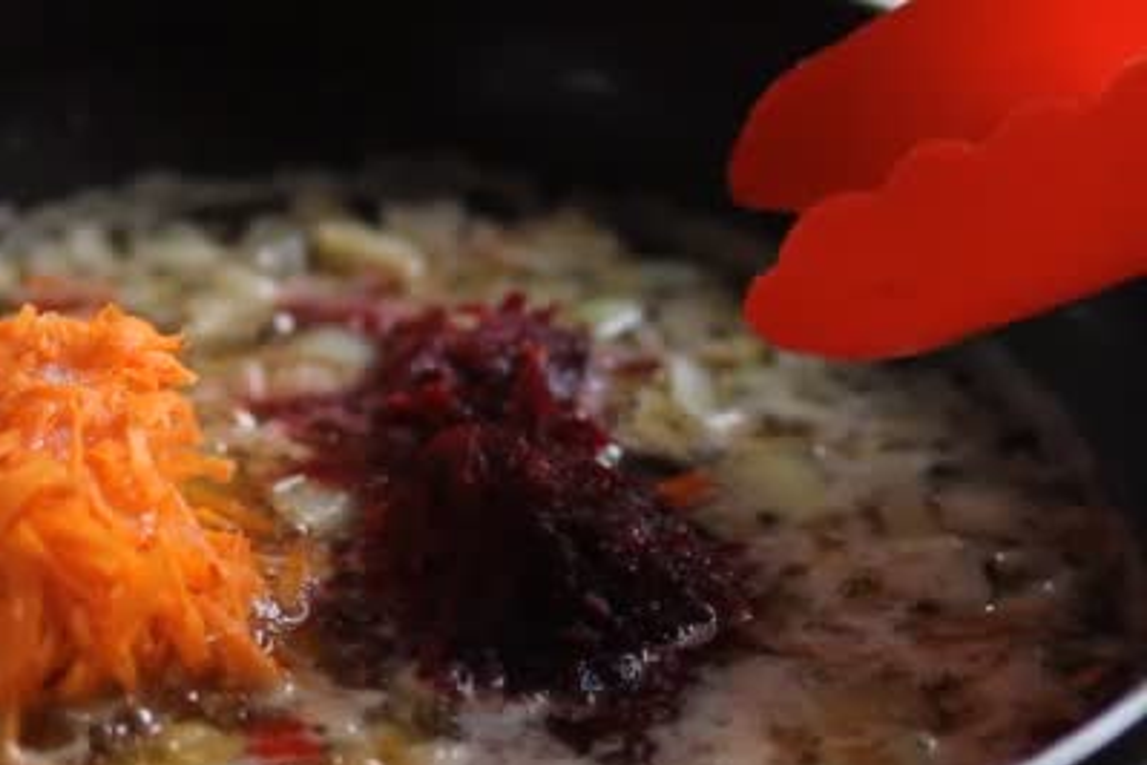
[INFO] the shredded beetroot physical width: 5.2 centimeters.
